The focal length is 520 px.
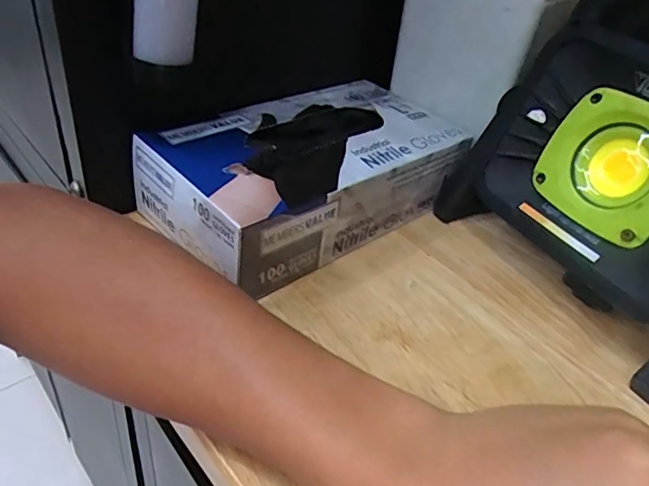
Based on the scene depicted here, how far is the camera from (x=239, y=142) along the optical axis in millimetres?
344

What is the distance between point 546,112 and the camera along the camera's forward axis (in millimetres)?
339

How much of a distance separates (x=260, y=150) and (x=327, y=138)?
0.054 m

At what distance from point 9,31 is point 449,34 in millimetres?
327

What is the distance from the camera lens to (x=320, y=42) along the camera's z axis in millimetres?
372

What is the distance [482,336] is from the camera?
0.317 m

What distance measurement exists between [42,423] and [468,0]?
1.186 m

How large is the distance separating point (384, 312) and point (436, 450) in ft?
0.459

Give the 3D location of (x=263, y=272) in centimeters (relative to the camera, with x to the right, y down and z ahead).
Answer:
(-3.6, 1.8, 31.0)

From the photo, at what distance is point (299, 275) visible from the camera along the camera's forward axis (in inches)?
13.41

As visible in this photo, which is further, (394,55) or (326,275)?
(394,55)

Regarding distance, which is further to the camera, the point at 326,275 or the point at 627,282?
the point at 326,275

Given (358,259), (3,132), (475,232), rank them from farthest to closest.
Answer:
1. (3,132)
2. (475,232)
3. (358,259)

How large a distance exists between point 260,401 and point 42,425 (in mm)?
1138

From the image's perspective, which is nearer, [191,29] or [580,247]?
[191,29]

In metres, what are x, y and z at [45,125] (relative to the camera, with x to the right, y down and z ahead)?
(-0.215, -0.091, 0.399)

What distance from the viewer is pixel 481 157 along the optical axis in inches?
15.05

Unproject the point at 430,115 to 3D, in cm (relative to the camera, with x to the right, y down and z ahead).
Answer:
(8.4, -10.1, 40.8)

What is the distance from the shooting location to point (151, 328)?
22.2 centimetres

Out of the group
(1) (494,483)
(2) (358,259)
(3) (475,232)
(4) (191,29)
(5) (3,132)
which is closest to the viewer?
(1) (494,483)

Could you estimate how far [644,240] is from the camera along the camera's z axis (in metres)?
0.295

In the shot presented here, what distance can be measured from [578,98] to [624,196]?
0.222ft

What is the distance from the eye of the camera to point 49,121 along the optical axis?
38.7cm
